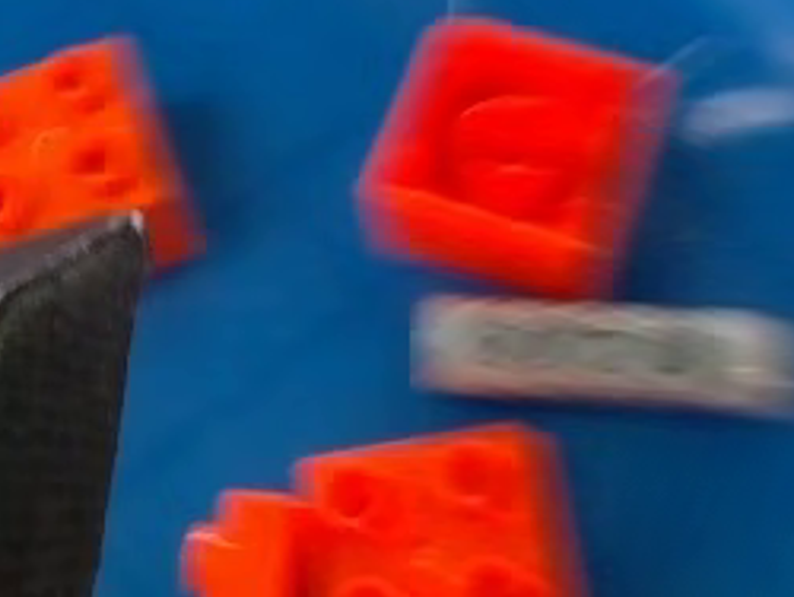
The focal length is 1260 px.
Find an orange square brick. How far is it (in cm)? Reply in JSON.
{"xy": [509, 150], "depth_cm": 18.0}
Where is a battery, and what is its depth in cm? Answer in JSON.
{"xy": [611, 350], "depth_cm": 16.5}
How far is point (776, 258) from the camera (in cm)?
17.6
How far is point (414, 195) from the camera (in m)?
0.172
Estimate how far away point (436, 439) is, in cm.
15.4
